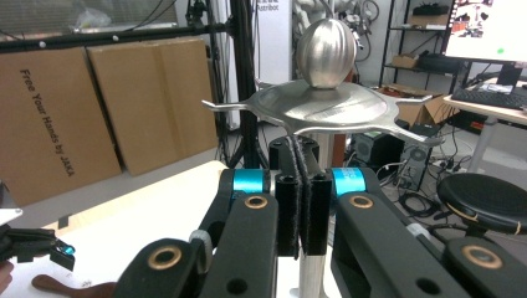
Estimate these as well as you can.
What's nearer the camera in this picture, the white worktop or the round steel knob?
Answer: the round steel knob
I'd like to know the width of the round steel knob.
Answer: about 31 mm
